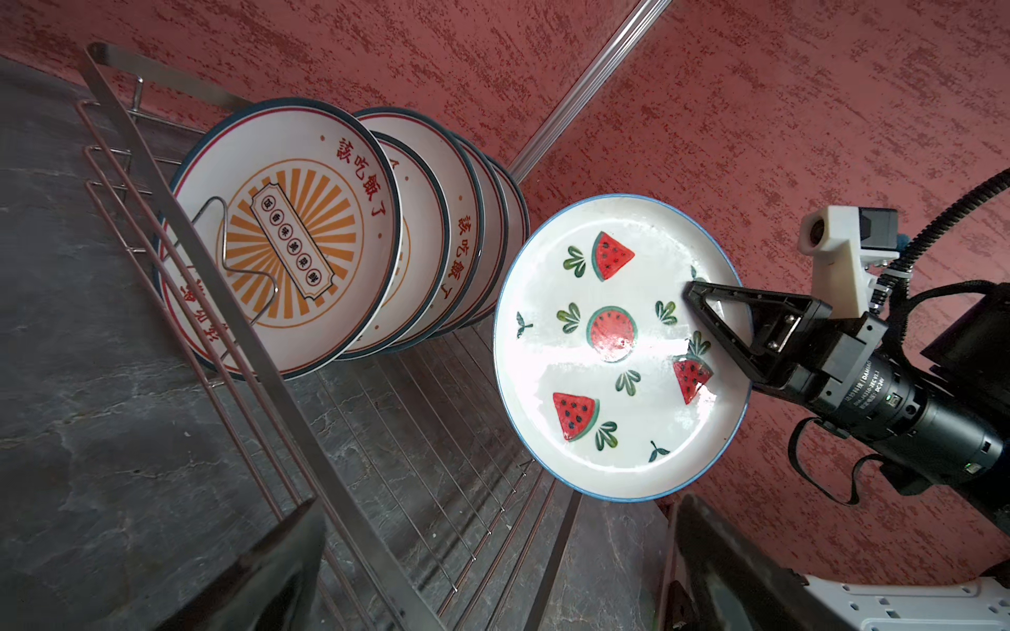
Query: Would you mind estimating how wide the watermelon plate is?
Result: 4.0 cm
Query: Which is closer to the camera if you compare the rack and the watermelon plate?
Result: the rack
